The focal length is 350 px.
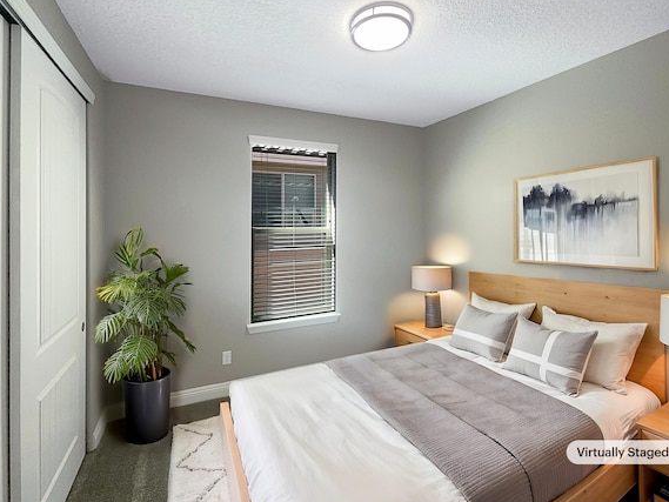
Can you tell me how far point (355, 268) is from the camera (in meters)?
3.70

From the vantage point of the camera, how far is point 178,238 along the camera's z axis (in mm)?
2909

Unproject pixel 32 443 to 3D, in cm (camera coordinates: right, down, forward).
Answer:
(-133, 85, 150)

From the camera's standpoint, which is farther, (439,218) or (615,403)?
(439,218)

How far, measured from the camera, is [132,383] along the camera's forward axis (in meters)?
2.40

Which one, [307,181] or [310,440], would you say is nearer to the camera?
[310,440]

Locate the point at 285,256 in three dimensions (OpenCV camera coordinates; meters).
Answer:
(-0.49, 0.06, 3.43)

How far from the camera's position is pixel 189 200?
2948mm

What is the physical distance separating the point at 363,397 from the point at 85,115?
100 inches

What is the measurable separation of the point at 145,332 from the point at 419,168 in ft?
10.6

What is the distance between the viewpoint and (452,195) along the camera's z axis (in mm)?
3697

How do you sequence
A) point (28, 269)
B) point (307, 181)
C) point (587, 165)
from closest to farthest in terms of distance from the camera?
point (28, 269) < point (587, 165) < point (307, 181)

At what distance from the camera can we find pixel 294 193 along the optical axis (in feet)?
11.3

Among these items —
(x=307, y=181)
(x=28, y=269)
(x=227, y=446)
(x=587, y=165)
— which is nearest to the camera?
(x=28, y=269)

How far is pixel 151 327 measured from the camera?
238 centimetres

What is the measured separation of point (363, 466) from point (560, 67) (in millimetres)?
2962

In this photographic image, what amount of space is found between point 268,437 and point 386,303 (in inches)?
96.1

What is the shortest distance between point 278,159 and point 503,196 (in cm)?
211

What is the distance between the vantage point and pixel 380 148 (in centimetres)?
381

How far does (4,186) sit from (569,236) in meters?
3.38

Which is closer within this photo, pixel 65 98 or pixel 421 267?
pixel 65 98

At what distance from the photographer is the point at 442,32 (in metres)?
2.11

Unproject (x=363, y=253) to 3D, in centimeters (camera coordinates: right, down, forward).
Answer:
(31, 2, 374)
